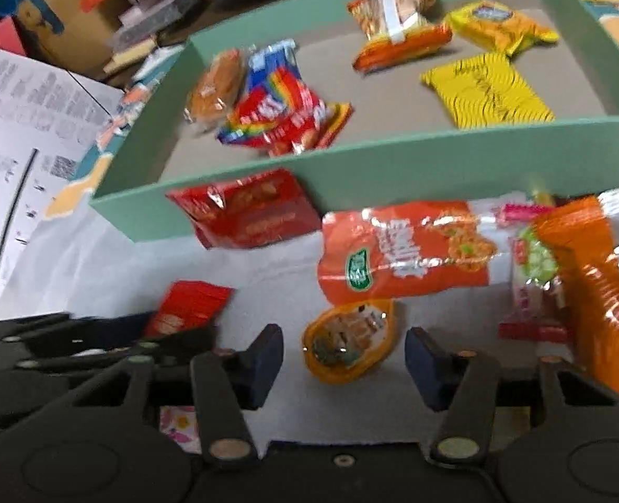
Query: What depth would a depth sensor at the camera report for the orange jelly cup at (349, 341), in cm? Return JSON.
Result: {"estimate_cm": 17.6}
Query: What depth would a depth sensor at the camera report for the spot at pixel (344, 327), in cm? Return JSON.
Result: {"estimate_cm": 18.1}
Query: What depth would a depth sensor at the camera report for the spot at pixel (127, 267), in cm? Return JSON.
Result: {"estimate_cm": 29.4}
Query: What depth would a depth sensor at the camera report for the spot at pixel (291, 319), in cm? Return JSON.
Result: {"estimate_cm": 21.2}
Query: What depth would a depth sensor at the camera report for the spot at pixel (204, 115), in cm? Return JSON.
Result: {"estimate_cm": 32.4}
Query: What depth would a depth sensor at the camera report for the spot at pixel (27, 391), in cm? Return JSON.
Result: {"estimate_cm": 11.4}
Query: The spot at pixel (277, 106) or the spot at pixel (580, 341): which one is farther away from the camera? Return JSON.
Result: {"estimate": "spot at pixel (277, 106)"}
